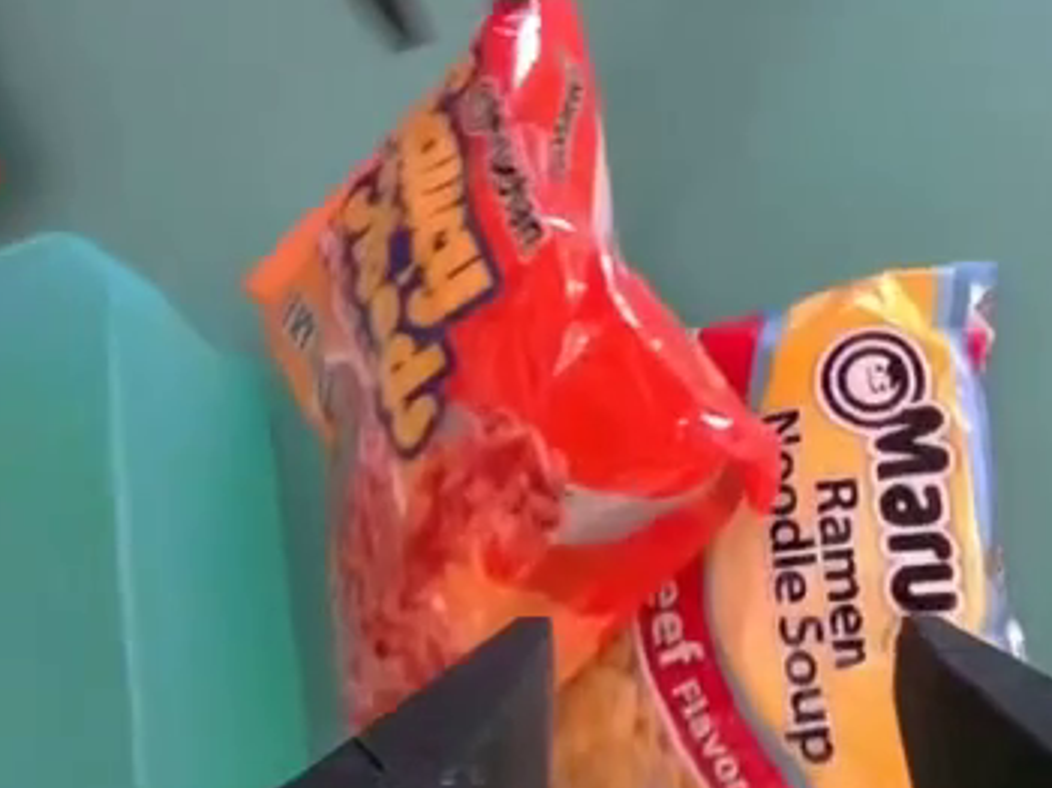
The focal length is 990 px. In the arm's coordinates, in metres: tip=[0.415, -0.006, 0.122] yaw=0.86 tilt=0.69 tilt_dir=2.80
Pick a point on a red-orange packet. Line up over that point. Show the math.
Red-orange packet: at (500, 359)
Going straight down, the gripper lands at: (835, 722)
Offset right in the image ≈ -0.053 m
Offset up in the image ≈ 0.064 m
Image right, in the arm's axes = (cos(yaw), sin(yaw)) = (cos(0.86), sin(0.86)) = (0.652, 0.758)
Image up, in the arm's axes = (-sin(yaw), cos(yaw)) = (-0.758, 0.652)
Move = offset right · image right + offset up · image up = -0.053 · (0.652, 0.758) + 0.064 · (-0.758, 0.652) = (-0.083, 0.002) m
New position = tip + move = (0.415, -0.006) + (-0.083, 0.002) = (0.332, -0.004) m
Distance to move = √((-0.083)² + 0.002²) = 0.083 m
Lined up before moving (within 0.02 m)? 0.083 ≥ 0.02, so no
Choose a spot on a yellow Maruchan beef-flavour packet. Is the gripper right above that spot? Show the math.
Yellow Maruchan beef-flavour packet: at (858, 569)
Going straight down, the gripper lands at: (835, 722)
Offset right in the image ≈ 0.006 m
Offset up in the image ≈ 0.028 m
Image right, in the arm's axes = (cos(yaw), sin(yaw)) = (cos(0.86), sin(0.86)) = (0.652, 0.758)
Image up, in the arm's axes = (-sin(yaw), cos(yaw)) = (-0.758, 0.652)
Move = offset right · image right + offset up · image up = 0.006 · (0.652, 0.758) + 0.028 · (-0.758, 0.652) = (-0.017, 0.023) m
New position = tip + move = (0.415, -0.006) + (-0.017, 0.023) = (0.398, 0.017) m
Distance to move = √((-0.017)² + 0.023²) = 0.029 m
Lined up (within 0.02 m)? 0.029 ≥ 0.02, so no
